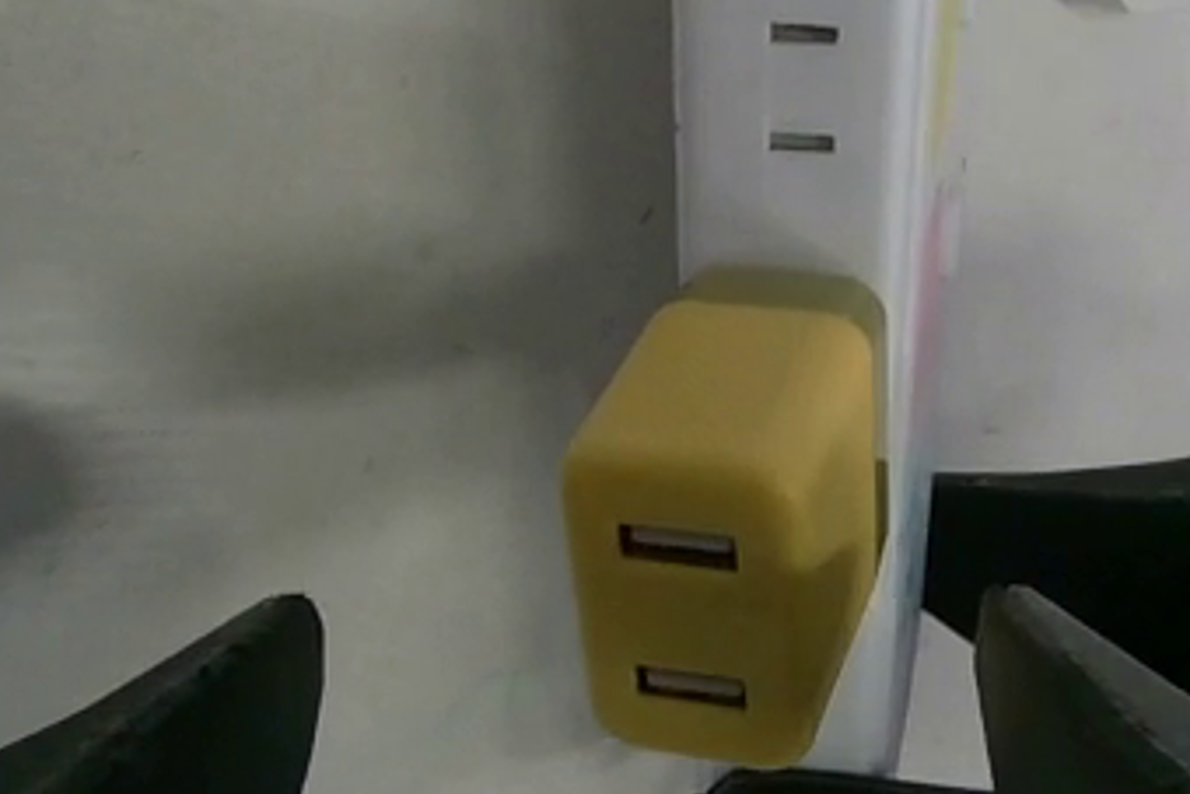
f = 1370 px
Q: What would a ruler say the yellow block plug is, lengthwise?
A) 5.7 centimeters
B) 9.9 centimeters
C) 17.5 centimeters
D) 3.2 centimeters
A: A
